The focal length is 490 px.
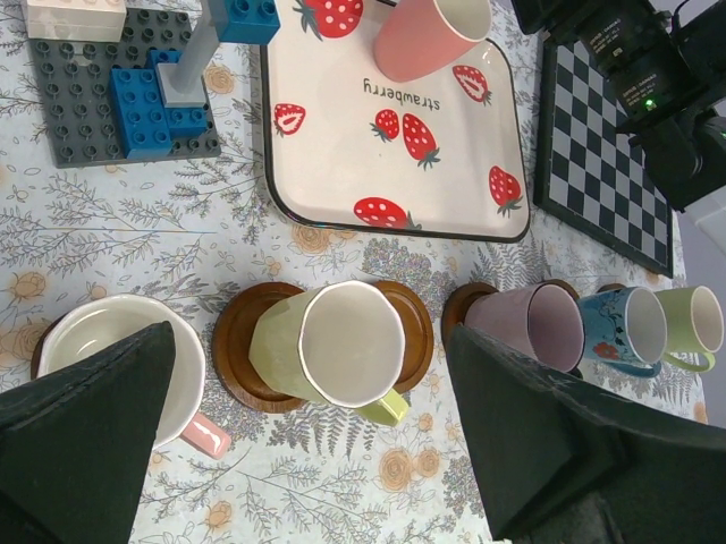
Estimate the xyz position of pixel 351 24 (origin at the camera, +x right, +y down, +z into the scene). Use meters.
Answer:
(-0.014, -0.266, 0.524)

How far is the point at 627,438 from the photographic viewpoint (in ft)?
0.234

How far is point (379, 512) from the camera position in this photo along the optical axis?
44.8 cm

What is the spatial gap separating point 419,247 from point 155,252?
0.900 ft

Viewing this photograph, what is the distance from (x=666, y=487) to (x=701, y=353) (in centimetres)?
72.3

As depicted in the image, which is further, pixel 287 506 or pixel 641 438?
pixel 287 506

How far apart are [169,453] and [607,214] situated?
0.649 metres

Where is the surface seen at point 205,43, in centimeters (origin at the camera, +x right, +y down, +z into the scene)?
(-10.3, -14.9, 31.0)

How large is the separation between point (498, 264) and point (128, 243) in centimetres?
41.6

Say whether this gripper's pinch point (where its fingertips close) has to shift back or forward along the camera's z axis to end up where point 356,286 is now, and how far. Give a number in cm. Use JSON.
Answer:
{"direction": "forward", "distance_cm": 18.1}

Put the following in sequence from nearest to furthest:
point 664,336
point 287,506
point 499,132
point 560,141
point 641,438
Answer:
1. point 641,438
2. point 287,506
3. point 664,336
4. point 499,132
5. point 560,141

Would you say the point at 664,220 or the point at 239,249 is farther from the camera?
the point at 664,220

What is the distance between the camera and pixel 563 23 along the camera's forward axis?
0.475m

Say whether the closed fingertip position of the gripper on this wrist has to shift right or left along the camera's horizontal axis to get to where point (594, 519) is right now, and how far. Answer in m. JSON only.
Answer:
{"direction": "right", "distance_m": 0.052}

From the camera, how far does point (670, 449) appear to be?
63mm

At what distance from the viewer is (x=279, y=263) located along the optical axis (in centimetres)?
43.2

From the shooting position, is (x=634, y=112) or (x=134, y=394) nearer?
(x=134, y=394)

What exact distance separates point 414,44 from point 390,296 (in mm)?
249

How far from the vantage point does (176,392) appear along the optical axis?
25.6 cm

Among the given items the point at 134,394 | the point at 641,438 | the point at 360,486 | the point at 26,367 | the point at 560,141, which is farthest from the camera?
the point at 560,141

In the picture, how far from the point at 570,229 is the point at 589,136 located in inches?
5.69

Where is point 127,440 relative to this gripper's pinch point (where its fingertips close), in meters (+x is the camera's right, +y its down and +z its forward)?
(-0.038, 0.018, -0.042)

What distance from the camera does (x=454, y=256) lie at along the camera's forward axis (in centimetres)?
55.9

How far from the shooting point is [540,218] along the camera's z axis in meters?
0.664

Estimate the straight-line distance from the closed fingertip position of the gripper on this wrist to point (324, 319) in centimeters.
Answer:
23.9

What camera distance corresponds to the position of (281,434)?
40.6cm

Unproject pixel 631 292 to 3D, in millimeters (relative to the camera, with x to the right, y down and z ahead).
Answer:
(281, 22, 540)
